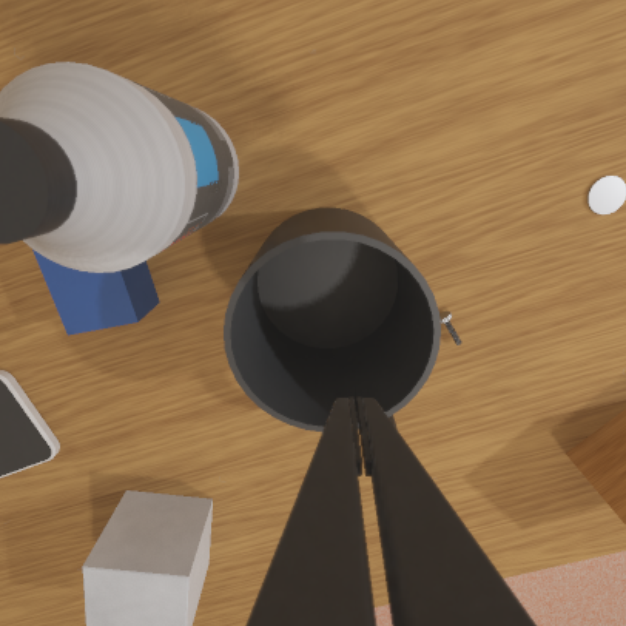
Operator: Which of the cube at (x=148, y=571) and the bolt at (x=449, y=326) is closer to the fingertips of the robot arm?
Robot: The bolt.
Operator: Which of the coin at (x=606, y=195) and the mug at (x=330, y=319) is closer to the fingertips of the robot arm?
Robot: The mug.
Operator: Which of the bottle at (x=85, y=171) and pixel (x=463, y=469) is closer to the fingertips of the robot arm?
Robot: The bottle at (x=85, y=171).
